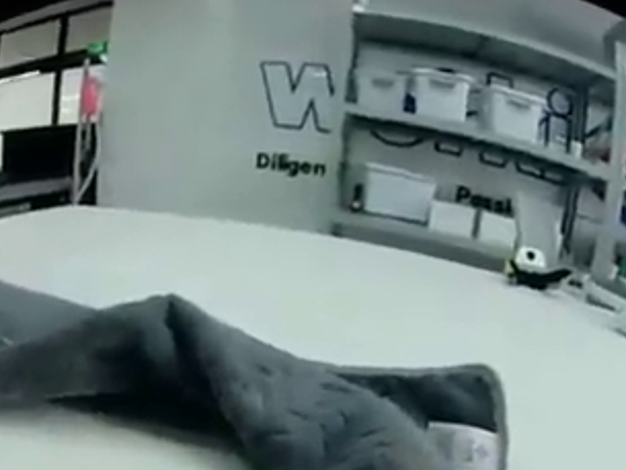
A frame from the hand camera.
> How far away from the viewer does the spot at pixel (13, 263) sit? Answer in metres.
0.56
> If I'm looking through this camera, how far away is the spot at pixel (54, 25)? Answer in metres.
3.33
> camera-to-spot at pixel (425, 253) minus camera-to-spot at pixel (276, 273)? Answer in metres.
2.00
> The spot at pixel (497, 105): less than 1 m from camera?
No.
> Determine whether the spot at pixel (245, 113) or the spot at pixel (276, 429) is closer to the camera.
spot at pixel (276, 429)
> If you stretched a string from the spot at pixel (276, 429) straight to the spot at pixel (497, 105), how long would it be? Answer in metres.
2.15
